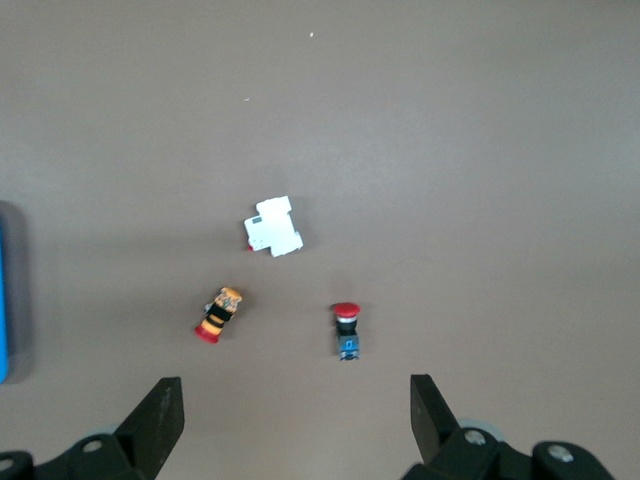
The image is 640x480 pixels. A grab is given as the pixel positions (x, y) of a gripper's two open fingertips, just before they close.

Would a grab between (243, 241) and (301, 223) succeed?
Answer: Yes

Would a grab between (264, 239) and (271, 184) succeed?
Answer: No

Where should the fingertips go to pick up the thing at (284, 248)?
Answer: [[242, 237], [298, 218]]

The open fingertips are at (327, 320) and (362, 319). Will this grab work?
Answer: Yes

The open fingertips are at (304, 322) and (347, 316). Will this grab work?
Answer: No

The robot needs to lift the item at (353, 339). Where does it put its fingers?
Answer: [[329, 330], [361, 327]]

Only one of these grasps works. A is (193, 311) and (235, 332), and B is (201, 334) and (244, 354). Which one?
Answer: A

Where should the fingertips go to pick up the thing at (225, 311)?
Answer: [[201, 301], [237, 321]]

